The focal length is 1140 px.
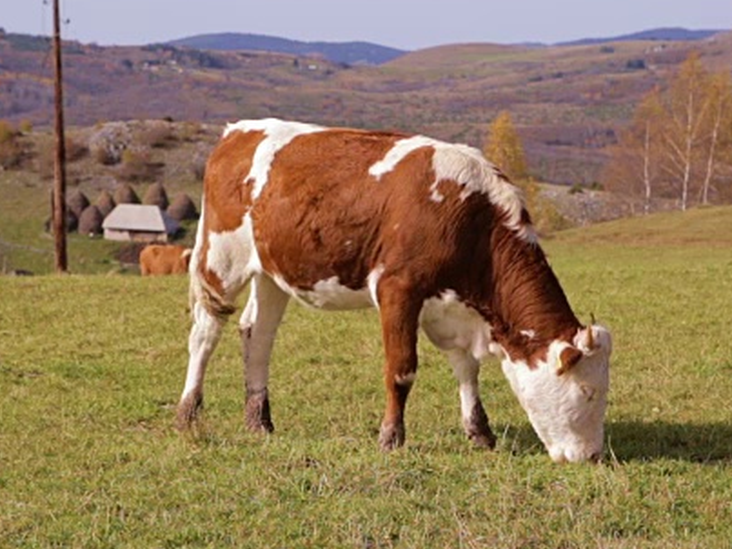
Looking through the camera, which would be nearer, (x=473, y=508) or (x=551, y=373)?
(x=473, y=508)

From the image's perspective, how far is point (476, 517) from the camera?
26.3ft

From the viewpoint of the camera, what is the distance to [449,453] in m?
10.1

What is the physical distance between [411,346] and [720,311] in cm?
1304

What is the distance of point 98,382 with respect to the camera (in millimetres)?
15147

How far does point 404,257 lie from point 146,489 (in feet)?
9.63

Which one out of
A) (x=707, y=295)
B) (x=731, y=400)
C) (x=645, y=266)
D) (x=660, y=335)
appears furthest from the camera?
(x=645, y=266)

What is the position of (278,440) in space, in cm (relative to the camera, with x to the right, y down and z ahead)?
(-80, 153, 1059)

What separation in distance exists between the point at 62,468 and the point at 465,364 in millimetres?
3741

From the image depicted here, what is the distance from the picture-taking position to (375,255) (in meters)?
10.2

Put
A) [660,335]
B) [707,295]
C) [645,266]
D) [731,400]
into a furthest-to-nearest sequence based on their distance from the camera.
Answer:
[645,266] → [707,295] → [660,335] → [731,400]

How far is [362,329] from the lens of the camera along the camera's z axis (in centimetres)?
1974

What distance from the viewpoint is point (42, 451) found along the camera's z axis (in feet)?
35.7

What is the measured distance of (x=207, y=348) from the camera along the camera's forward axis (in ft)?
39.8

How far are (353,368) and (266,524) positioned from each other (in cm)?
844

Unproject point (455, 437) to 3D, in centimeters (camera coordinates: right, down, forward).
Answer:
(86, 157, 1102)

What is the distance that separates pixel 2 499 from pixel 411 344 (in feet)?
11.8

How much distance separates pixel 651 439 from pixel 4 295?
1657 cm

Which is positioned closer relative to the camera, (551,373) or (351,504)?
(351,504)

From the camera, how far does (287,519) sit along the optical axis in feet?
26.1

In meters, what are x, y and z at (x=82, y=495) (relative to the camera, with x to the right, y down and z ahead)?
(-2.17, 1.69, 8.79)

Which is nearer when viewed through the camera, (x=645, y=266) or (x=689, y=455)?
(x=689, y=455)

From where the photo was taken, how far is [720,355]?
1701cm
